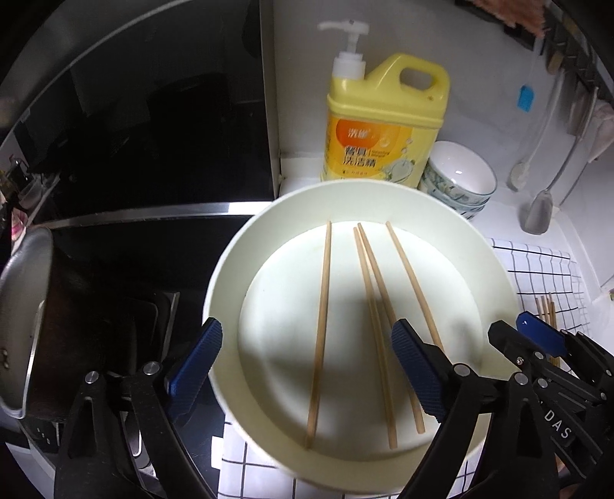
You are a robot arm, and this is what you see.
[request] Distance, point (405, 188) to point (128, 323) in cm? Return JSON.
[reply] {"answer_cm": 33.2}
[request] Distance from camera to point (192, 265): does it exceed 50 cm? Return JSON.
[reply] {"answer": false}
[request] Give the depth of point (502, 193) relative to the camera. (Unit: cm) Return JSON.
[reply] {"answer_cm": 35.7}
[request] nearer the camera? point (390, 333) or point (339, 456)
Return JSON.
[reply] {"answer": "point (339, 456)"}
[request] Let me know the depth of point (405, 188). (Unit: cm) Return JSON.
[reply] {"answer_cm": 24.4}
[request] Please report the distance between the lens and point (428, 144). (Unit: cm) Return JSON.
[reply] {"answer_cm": 23.6}
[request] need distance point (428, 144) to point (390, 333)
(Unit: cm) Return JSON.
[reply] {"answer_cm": 22.4}
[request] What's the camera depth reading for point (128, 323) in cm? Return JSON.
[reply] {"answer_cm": 18.1}
